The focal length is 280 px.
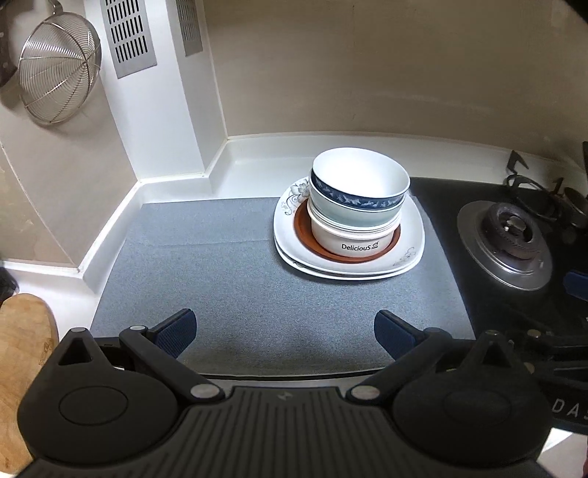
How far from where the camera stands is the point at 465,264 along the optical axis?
0.342 meters

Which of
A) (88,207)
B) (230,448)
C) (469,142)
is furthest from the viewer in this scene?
(469,142)

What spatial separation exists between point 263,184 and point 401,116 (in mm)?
329

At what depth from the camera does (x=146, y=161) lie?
1.453ft

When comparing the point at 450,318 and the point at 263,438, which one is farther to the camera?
the point at 450,318

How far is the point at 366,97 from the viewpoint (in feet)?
1.567

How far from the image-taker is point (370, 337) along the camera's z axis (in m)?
0.289

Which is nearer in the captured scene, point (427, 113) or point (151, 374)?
point (151, 374)

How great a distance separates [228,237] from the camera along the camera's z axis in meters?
0.414

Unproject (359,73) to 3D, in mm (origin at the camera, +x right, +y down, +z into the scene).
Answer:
(137, -337, 440)

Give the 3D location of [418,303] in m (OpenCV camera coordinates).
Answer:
(0.161, 0.072, 0.309)

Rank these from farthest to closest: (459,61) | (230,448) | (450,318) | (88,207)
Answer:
1. (459,61)
2. (88,207)
3. (450,318)
4. (230,448)

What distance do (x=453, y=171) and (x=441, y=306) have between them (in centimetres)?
37.5

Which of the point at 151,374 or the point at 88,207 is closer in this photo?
the point at 151,374

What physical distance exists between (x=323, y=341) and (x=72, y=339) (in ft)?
0.853

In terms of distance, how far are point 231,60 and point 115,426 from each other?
0.569 meters

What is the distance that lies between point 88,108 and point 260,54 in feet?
1.074

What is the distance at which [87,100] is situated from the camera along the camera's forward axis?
29.4 cm

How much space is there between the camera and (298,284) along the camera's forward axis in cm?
34.7

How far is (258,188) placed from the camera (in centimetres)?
50.5

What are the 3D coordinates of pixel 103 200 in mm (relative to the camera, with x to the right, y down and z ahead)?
(-315, -77, 376)

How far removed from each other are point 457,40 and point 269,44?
1.244 ft

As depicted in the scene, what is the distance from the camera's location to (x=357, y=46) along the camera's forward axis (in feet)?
1.309
